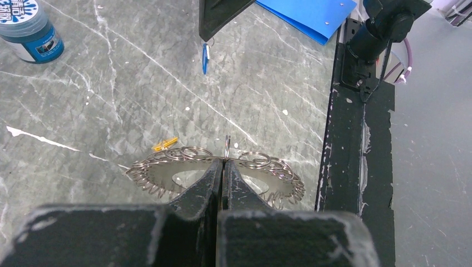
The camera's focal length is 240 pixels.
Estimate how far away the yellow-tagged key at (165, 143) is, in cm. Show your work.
Real span ≈ 3.6 cm
Edge pixels: (153, 149), (177, 139)
Span in pixels = √((177 − 153)² + (149 − 139)²) = 26 px
Distance from the camera = focal length × real span / span in pixels = 240 × 3.6 / 26 = 33.2 cm
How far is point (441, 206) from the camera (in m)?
0.372
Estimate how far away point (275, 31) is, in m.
0.487
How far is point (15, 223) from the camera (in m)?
0.271
